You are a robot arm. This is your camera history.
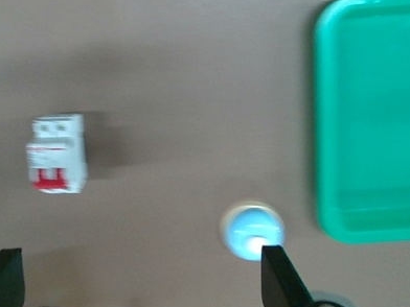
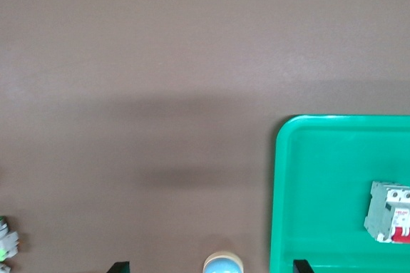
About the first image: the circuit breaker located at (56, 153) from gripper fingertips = 24.4 cm
